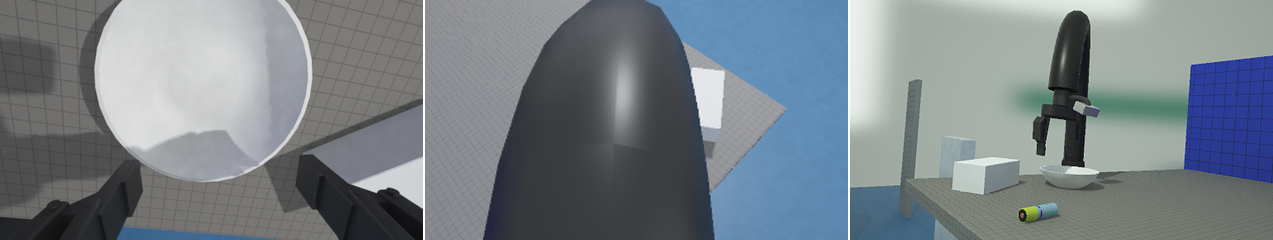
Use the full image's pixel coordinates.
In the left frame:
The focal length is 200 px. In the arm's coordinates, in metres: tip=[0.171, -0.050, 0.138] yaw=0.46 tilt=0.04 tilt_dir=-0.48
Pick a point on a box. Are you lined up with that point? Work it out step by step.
Box: pixel (381, 155)
Spot straight below the gripper: (213, 133)
Error right in the picture ~ 0.140 m
Error up in the picture ~ -0.011 m
Picture right, in the arm's axes = (cos(yaw), sin(yaw)) = (cos(0.46), sin(0.46)) = (0.896, 0.444)
Picture up, in the arm's axes = (-sin(yaw), cos(yaw)) = (-0.444, 0.896)
Move = error right * picture right + error up * picture up = 0.140 * (0.896, 0.444) + (-0.011) * (-0.444, 0.896) = (0.130, 0.052) m
Target = tip + move = (0.171, -0.050) + (0.130, 0.052) = (0.301, 0.002) m
Length of the move = sqrt(0.130**2 + 0.052**2) = 0.140 m
Lined up (within 0.02 m)? 0.140 >= 0.02, so no
